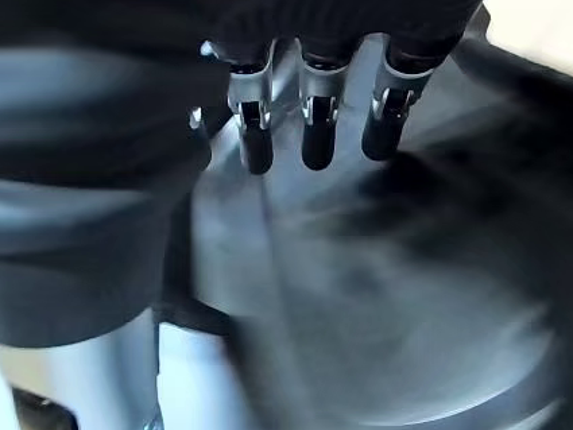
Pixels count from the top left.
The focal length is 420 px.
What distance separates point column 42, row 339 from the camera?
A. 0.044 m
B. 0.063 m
B
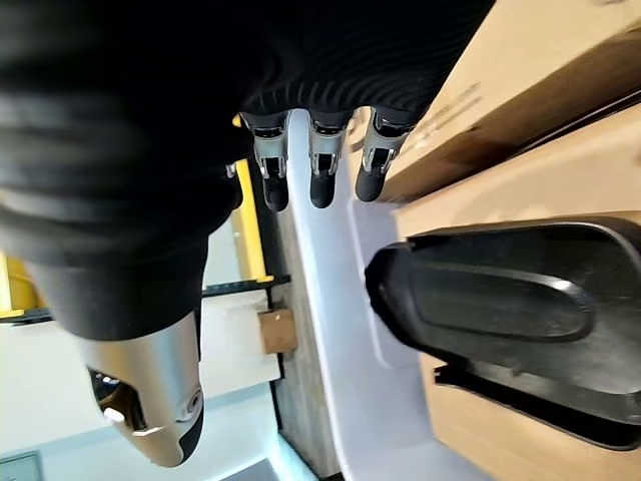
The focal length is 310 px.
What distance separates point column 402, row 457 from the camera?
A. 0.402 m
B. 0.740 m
A
